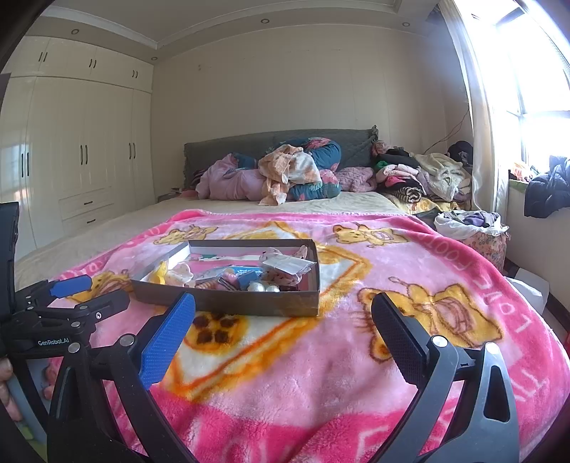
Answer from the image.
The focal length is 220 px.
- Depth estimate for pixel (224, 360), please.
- About 8.2 in from the camera.
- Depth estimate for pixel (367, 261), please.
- About 16.8 in from the camera.
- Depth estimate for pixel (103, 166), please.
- About 71.4 in from the camera.
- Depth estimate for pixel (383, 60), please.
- About 68.4 in from the camera.
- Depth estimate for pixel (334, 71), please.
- About 75.7 in from the camera.
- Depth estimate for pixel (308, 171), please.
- About 51.3 in from the camera.
